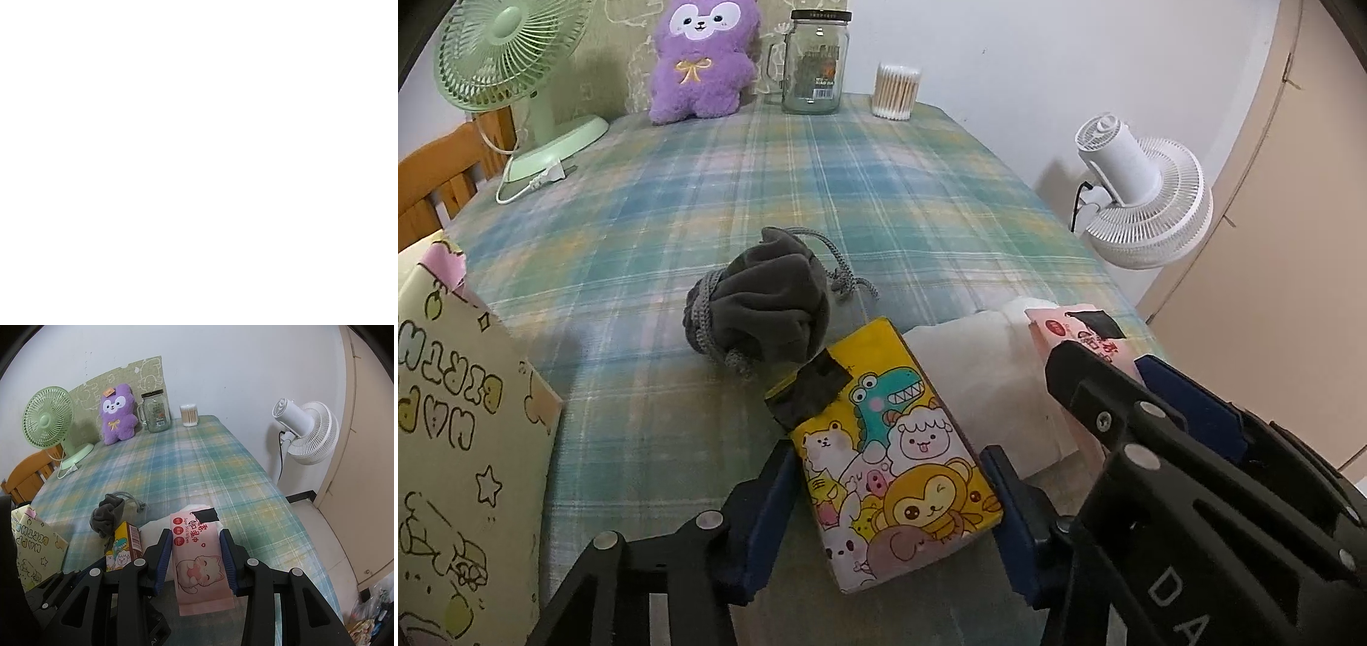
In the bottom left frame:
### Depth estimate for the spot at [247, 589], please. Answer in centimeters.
~6.3cm

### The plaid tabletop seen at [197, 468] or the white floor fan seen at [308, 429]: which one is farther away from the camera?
the white floor fan

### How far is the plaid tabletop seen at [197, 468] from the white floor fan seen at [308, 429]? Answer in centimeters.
~47.8cm

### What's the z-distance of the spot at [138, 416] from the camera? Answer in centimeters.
~48.2cm

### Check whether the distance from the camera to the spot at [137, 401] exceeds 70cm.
nope

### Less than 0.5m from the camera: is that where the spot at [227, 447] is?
yep

